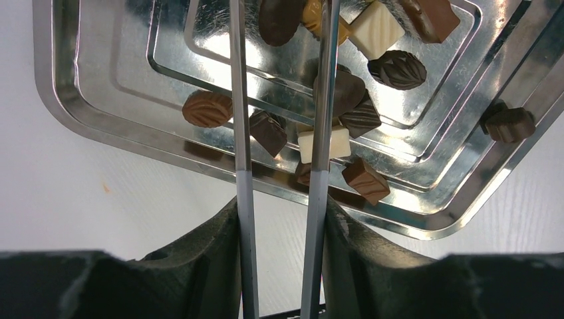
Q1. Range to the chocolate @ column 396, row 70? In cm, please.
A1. 18.3 cm from the camera.

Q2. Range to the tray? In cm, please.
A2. 19.3 cm from the camera.

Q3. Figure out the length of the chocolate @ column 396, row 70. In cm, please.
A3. My estimate is 3.7 cm.

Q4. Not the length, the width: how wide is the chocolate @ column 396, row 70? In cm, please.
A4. 2.4 cm wide.

